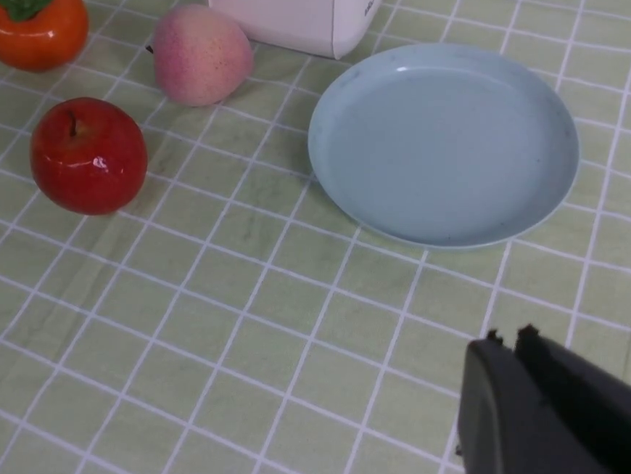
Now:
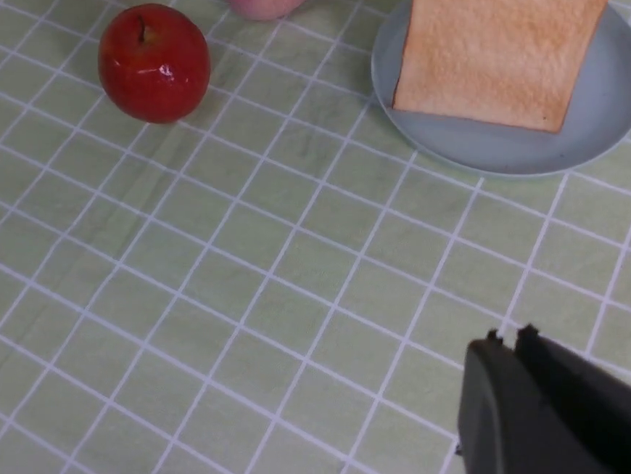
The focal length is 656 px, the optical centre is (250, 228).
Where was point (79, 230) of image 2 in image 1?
[15, 333]
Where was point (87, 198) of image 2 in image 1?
[23, 298]
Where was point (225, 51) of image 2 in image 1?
[164, 138]
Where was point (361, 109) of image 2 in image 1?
[302, 189]
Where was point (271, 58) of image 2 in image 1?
[210, 142]
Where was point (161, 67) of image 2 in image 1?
[94, 160]
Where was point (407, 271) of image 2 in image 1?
[360, 352]
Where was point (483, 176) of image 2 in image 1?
[427, 249]
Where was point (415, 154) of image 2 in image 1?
[358, 231]
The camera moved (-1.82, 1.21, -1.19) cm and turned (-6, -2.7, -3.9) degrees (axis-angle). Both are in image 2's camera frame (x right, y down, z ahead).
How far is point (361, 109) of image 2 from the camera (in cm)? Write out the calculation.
Match in image 1: (302, 189)
Lens distortion: small
Corrected for the turn = (302, 189) rotated by (6, 2.7, 3.9) degrees = (339, 124)
Disparity in x = 339 - 361 = -22 px
Pixels from centre = 339 - 250 = 89 px
Depth = (focal length · move right - pixels from centre · move ahead) / disparity = (656 · (-1.82) - 89 · (-1.19)) / (-22) = (-1193.92 - (-105.91)) / (-22) = -1088.01 / (-22) = 49.5 cm
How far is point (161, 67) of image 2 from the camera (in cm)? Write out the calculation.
Match in image 1: (94, 160)
Lens distortion: small
Corrected for the turn = (94, 160) rotated by (6, 2.7, 3.9) degrees = (131, 81)
Disparity in x = 131 - 161 = -30 px
Pixels from centre = 131 - 250 = -119 px
Depth = (focal length · move right - pixels from centre · move ahead) / disparity = (656 · (-1.82) - (-119) · (-1.19)) / (-30) = (-1193.92 - 141.61) / (-30) = -1335.53 / (-30) = 44.5 cm
